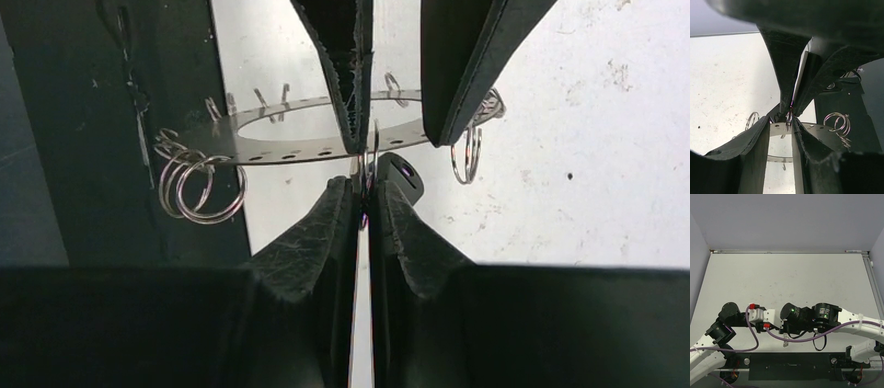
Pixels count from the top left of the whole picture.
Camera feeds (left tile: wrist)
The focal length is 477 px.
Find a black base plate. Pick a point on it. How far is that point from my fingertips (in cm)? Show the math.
Where the fingertips would meet: at (362, 185), depth ~ 14.9 cm
Black base plate: at (54, 84), depth ~ 32.5 cm
Ahead = object depth - fingertip depth = 32.5 - 14.9 = 17.6 cm
Right of the fingertips ~ -21.7 cm
Down from the fingertips ~ -4.8 cm
Distance = sqrt(ahead**2 + right**2 + down**2) = sqrt(17.6**2 + (-21.7)**2 + (-4.8)**2) = 28.3 cm
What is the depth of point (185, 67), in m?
0.344
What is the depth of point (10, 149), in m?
0.331
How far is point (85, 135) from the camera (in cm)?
33.8
